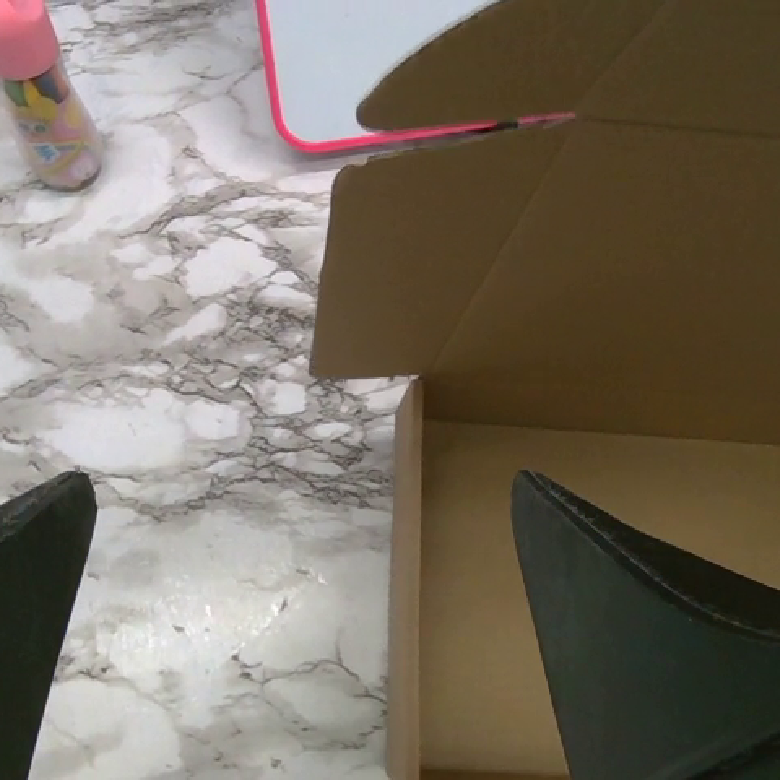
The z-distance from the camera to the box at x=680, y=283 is 23.7 centimetres.
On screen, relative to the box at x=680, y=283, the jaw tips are lower.
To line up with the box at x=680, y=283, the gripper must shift right.
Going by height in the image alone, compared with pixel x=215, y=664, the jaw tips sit higher.
